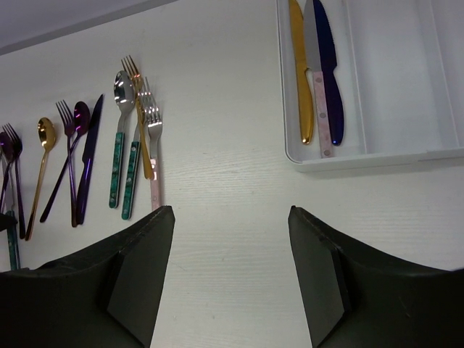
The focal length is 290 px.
### Quick one: depth of the dark blue knife at (90, 141) (millimeters)?
460 millimetres.

### Find which of the gold knife at (305, 97) and the white tray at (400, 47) is closer to the robot's fingertips.
The gold knife.

### What's the forward offset of the green handle at (131, 179) from the fingertips along the tool axis (millimeters)?
179 millimetres.

